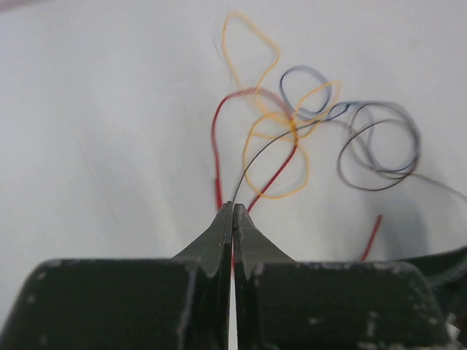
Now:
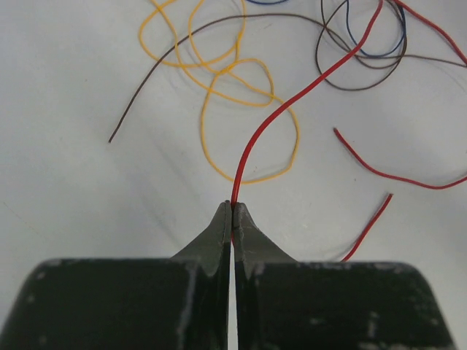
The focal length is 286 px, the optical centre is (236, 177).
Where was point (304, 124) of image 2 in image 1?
[318, 208]
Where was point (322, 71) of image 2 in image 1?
[342, 173]
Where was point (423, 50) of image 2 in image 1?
[428, 173]
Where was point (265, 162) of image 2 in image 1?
[283, 228]
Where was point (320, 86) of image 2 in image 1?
[337, 183]
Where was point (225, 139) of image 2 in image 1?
[260, 206]
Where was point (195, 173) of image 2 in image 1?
hidden
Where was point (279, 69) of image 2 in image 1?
[310, 165]
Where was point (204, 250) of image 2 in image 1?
on the gripper
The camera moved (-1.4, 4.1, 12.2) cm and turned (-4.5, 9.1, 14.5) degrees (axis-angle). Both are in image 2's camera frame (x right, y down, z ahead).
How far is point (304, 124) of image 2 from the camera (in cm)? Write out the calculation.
Match in image 1: (318, 208)
Lens distortion: small
With the camera's turn undone = (318, 208) rotated by (4.5, -9.1, -14.5) degrees = (273, 170)
Disparity in y = 170 - 124 = 46 px
Pixels from centre = 170 - 177 = -7 px
Depth = (focal length * move down - pixels from centre * move ahead) / disparity = (286 * 4.1 - (-7) * 12.2) / 46 = (1172.6 - (-85.4)) / 46 = 1258 / 46 = 27.3 cm
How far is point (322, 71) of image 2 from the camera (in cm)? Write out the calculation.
Match in image 1: (342, 173)
Lens distortion: small
With the camera's turn undone = (342, 173) rotated by (4.5, -9.1, -14.5) degrees = (287, 131)
Disparity in y = 131 - 71 = 60 px
Pixels from centre = 131 - 177 = -46 px
Depth = (focal length * move down - pixels from centre * move ahead) / disparity = (286 * 4.1 - (-46) * 12.2) / 60 = (1172.6 - (-561.2)) / 60 = 1733.8 / 60 = 28.9 cm
